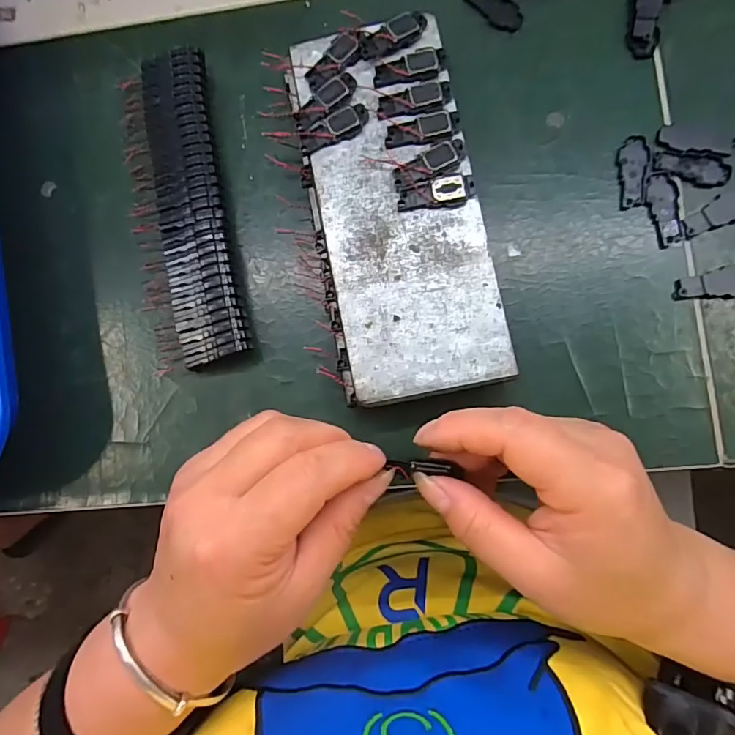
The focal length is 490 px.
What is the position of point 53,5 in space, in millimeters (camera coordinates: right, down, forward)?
(-202, -233, 314)

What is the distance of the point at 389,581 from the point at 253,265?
0.673 ft

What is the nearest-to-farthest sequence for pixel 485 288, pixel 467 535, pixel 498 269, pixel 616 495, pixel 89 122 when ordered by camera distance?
1. pixel 616 495
2. pixel 467 535
3. pixel 485 288
4. pixel 498 269
5. pixel 89 122

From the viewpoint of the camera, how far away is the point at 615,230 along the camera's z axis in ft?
0.865

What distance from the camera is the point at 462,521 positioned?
0.193 meters

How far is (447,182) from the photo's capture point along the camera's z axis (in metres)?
0.242

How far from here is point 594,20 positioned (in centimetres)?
27.9

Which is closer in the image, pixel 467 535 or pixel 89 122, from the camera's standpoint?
pixel 467 535

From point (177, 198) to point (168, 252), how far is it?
3.1 centimetres

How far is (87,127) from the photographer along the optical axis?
303 millimetres

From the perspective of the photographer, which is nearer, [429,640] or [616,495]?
[616,495]

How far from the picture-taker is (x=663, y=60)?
27.3 cm

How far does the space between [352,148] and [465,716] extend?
0.266m

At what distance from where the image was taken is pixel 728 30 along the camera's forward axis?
27.2cm

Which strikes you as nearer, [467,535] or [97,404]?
[467,535]

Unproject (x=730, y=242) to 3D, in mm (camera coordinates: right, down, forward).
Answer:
(192, -66, 258)

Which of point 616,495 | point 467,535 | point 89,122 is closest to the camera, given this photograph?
point 616,495

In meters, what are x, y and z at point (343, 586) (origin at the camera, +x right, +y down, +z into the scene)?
(-0.015, 0.138, 0.308)

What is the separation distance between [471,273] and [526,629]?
0.583ft

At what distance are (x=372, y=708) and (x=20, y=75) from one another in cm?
41.3

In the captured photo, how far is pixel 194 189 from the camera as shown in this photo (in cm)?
27.4

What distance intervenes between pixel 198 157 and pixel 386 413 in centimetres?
17.8

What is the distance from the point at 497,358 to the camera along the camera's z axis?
236 millimetres
